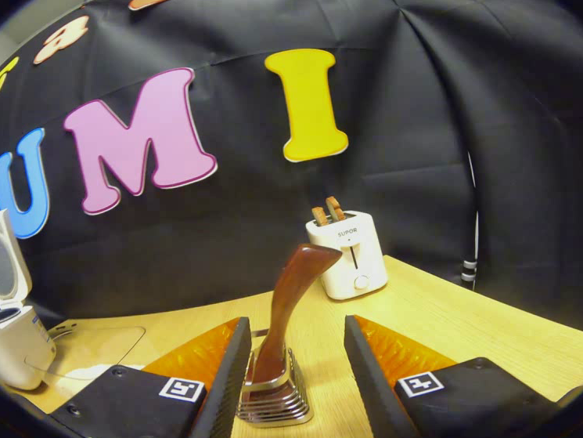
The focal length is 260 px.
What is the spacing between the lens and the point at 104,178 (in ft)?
1.553

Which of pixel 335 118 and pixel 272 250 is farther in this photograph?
pixel 272 250

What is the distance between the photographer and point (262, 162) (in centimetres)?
55.5

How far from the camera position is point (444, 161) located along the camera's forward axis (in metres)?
0.564

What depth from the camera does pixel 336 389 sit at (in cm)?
23.1

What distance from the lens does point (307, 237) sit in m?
0.636

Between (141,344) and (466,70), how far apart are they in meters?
1.144

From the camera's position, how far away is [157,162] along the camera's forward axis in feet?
1.634

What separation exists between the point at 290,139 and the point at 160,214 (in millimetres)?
366

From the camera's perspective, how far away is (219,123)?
1.673 ft

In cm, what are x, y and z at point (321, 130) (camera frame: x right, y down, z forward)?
(7.1, -23.7, 55.7)

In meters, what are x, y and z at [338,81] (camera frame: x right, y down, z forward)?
(0.119, -0.388, 0.529)

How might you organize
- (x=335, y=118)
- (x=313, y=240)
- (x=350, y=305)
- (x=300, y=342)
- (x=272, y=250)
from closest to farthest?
1. (x=300, y=342)
2. (x=350, y=305)
3. (x=313, y=240)
4. (x=335, y=118)
5. (x=272, y=250)

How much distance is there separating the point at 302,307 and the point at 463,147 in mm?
636

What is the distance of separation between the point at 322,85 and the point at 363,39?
229 millimetres

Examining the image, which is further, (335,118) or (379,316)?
(335,118)

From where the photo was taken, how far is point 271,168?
1.848ft

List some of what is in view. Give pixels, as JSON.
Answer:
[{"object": "table", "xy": [488, 330]}, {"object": "metal chopstick holder", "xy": [273, 396]}, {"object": "dark wooden spoon", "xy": [289, 298]}, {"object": "clear container", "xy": [85, 353]}, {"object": "white toaster", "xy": [347, 255]}]
